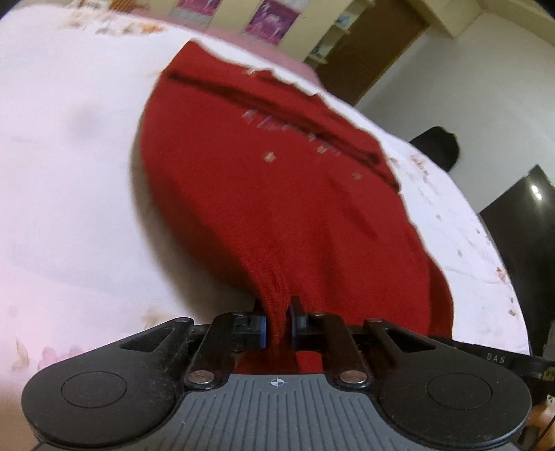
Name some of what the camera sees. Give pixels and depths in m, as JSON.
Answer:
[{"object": "white floral bedsheet", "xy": [70, 173], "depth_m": 0.127}, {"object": "red knitted sweater", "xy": [277, 180], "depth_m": 0.229}, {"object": "brown door", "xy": [374, 52], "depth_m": 2.535}]

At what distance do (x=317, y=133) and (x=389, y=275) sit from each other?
227 mm

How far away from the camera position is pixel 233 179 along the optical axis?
0.196 meters

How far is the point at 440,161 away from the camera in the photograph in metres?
2.052

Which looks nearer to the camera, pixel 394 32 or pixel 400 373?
pixel 400 373

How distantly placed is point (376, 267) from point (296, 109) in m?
0.248

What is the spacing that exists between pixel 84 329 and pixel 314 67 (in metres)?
3.426

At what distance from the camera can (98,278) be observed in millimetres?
111

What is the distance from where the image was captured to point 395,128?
2708mm

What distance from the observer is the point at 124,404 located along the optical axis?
0.045 metres

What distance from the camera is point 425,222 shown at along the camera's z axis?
428mm

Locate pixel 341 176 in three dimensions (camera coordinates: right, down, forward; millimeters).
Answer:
(79, -81, 314)

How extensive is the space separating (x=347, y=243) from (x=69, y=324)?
223mm

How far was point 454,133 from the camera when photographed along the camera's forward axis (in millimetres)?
1997

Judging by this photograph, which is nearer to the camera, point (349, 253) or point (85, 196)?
point (85, 196)

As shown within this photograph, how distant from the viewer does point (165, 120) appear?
7.60 inches

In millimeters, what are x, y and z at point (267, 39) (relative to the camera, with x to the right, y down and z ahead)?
(-112, -2007, 2020)
